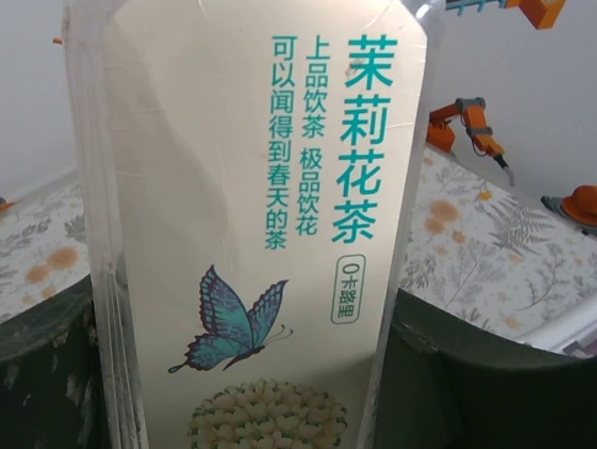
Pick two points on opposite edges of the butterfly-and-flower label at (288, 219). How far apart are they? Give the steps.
True size ≈ 4.3 cm
Opposite edges: (120, 219), (398, 219)
Size in the image = 398 - 120 = 278 px
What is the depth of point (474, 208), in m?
0.778
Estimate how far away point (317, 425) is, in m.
0.091
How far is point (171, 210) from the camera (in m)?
0.071
